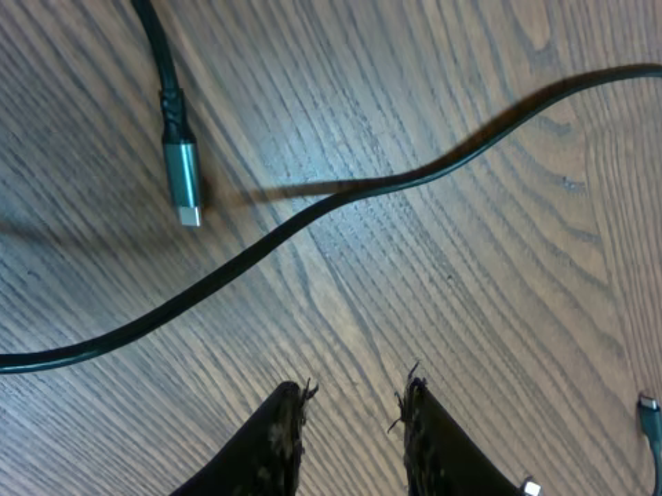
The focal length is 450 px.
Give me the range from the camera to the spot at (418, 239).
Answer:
around 0.185 m
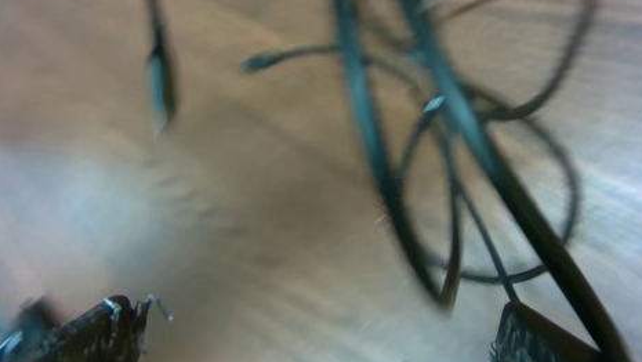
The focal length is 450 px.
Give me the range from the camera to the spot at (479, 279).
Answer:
around 0.279 m
